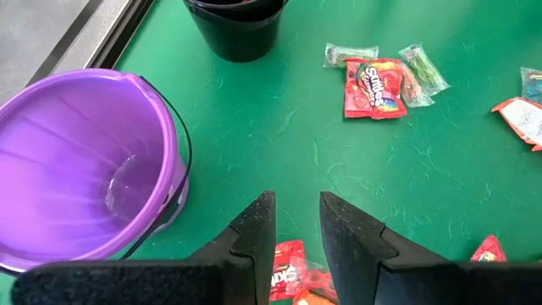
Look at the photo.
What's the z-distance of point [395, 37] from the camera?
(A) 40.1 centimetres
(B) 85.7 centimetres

A

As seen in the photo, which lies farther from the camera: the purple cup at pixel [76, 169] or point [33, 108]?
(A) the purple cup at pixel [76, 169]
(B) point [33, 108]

A

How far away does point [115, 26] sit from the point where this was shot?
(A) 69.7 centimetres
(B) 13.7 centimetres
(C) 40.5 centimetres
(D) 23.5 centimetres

C

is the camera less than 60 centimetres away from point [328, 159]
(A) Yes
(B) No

A

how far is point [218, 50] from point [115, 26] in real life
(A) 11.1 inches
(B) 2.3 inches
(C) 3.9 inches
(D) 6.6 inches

D

